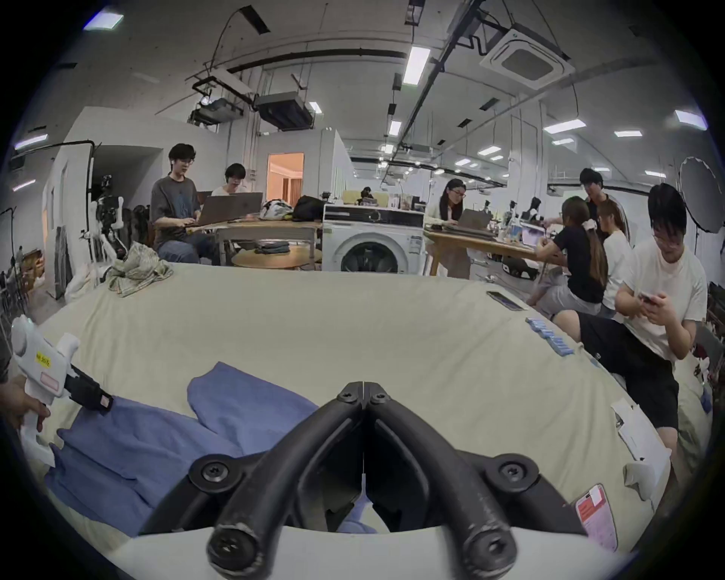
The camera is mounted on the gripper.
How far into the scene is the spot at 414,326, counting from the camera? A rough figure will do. 51 cm
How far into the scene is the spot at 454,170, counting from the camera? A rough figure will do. 669 cm
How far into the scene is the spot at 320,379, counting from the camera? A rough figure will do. 33 cm
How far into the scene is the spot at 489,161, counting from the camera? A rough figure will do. 591 cm
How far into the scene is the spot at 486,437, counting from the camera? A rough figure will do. 23 cm
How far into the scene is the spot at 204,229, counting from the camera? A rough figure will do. 110 cm
